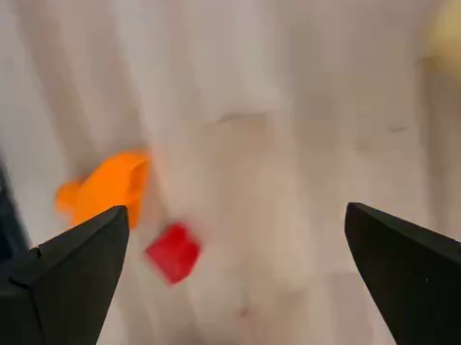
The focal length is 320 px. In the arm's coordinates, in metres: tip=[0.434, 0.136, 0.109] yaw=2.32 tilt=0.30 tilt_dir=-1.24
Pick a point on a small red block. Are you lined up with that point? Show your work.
Small red block: at (173, 252)
Spot straight below the gripper: (276, 158)
Error right in the picture: about -0.063 m
Error up in the picture: about -0.064 m
Picture right, in the arm's axes = (cos(yaw), sin(yaw)) = (cos(2.32), sin(2.32)) = (-0.681, 0.732)
Picture up, in the arm's axes = (-sin(yaw), cos(yaw)) = (-0.732, -0.681)
Move = error right * picture right + error up * picture up = -0.063 * (-0.681, 0.732) + (-0.064) * (-0.732, -0.681) = (0.090, -0.003) m
Goal = tip + move = (0.434, 0.136) + (0.090, -0.003) = (0.524, 0.133) m
Length of the move = sqrt(0.090^2 + (-0.003)^2) = 0.090 m
Lined up (within 0.02 m)? 0.090 >= 0.02, so no
